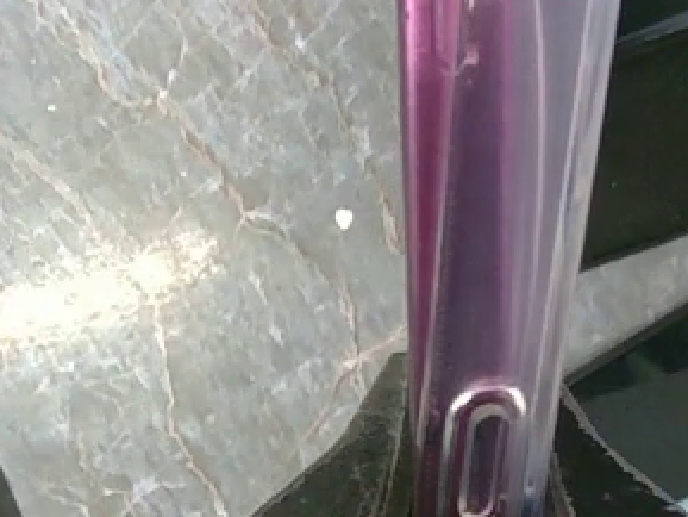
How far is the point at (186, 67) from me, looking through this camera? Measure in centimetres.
Its depth is about 37.9 centimetres.
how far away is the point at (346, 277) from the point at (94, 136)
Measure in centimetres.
10.4 centimetres
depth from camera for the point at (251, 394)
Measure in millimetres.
I'd say 405 millimetres.
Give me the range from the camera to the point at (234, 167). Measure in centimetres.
Its depth is about 38.7 centimetres.
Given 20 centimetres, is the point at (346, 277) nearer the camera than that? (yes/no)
no
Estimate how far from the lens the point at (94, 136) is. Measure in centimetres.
Roughly 38.3 centimetres.
